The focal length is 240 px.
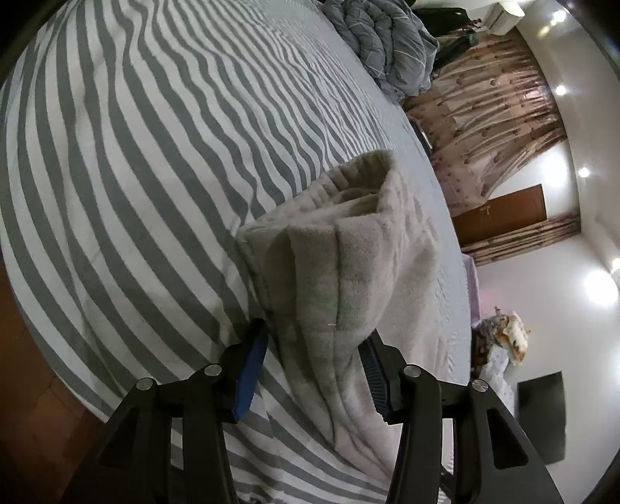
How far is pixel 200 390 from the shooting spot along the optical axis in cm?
6.0

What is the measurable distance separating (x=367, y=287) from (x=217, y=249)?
73mm

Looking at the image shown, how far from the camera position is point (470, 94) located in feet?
6.563

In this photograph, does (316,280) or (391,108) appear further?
(391,108)

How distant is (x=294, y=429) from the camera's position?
0.127 m

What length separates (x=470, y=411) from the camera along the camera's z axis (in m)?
0.052

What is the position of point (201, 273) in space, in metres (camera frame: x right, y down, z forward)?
(-0.050, 0.006, 0.104)

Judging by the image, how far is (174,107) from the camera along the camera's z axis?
0.324ft

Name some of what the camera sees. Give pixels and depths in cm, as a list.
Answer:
- brown wooden door [504,213]: 272.8 cm
- bed [155,155]: 9.1 cm

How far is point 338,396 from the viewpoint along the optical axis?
11.4cm

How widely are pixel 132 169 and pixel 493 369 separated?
2.346m

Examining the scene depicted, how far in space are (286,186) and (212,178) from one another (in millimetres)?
56

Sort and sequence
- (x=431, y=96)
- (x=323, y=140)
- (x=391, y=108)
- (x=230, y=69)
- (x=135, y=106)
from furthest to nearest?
(x=431, y=96) > (x=391, y=108) > (x=323, y=140) > (x=230, y=69) > (x=135, y=106)

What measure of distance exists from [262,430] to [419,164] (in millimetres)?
895

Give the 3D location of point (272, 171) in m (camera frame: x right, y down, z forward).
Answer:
(-0.024, -0.059, 0.148)

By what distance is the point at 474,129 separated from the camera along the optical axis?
2.252 meters

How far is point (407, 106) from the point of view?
251.0 cm
